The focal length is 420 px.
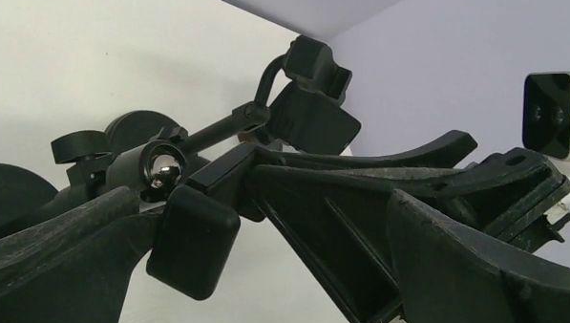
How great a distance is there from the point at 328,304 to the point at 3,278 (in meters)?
0.559

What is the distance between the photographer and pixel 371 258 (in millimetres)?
177

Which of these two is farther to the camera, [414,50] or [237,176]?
[414,50]

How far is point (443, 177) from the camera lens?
0.580 ft

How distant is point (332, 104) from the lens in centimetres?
51.8

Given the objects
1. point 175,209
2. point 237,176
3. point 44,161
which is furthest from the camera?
point 44,161

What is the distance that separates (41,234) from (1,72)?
11.81 inches

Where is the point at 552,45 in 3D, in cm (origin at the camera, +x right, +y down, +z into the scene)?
(42.6, -18.5, 65.9)

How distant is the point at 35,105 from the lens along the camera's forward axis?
0.340m

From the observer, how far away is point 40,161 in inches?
12.96

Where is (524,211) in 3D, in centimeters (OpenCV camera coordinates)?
(9.4, 2.0, 16.5)

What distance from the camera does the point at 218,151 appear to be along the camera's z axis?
505 mm

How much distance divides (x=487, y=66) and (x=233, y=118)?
55.4cm

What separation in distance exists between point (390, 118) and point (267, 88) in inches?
20.65

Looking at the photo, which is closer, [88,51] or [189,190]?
[189,190]

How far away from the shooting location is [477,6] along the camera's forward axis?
0.719m

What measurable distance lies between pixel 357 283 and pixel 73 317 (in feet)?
0.376

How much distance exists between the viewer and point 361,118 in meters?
0.844

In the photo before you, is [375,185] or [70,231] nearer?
[70,231]

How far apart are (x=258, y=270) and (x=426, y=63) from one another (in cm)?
50.9

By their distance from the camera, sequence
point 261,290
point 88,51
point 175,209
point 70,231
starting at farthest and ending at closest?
point 261,290
point 88,51
point 175,209
point 70,231

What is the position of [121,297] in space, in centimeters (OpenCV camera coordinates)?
(-5.2, 4.3, 13.0)

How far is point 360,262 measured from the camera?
0.178m
